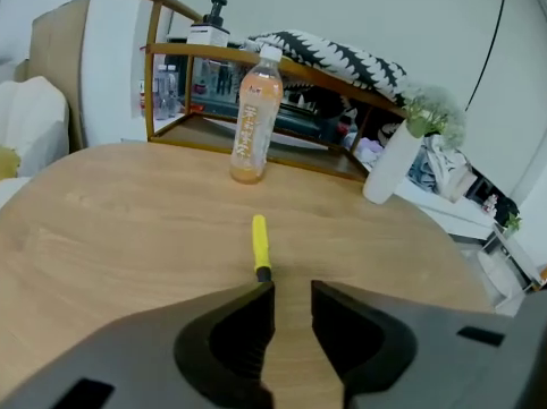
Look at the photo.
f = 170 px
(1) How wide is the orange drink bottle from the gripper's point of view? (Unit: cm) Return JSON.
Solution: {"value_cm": 5.6}
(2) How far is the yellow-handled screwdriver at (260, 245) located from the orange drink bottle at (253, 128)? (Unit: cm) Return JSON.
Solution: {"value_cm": 16.7}
